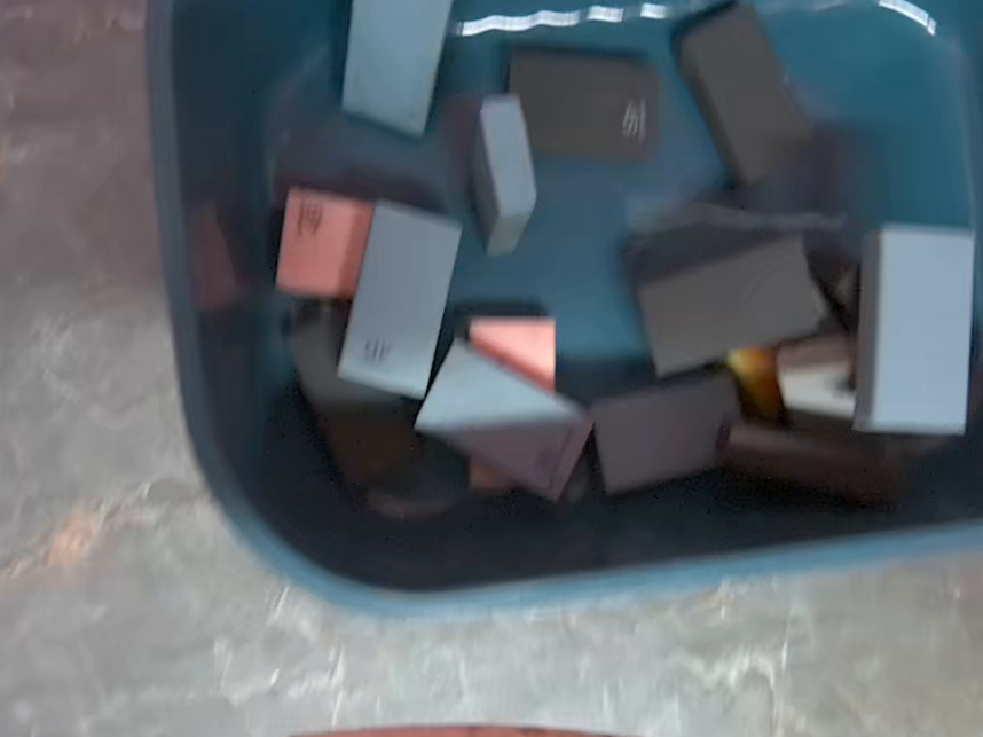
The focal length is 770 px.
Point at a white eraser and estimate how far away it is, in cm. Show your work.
Position in the image: (913, 318)
Edge pixels: (908, 432), (922, 229)
Span in the image = sqrt((922 - 908)^2 + (432 - 229)^2) = 203 px
Actual span ≈ 4.6 cm
Depth = focal length * actual span / span in the image = 770 * 4.6 / 203 = 17.4 cm
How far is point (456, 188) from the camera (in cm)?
23.1
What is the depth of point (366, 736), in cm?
9.1
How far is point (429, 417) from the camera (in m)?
0.211
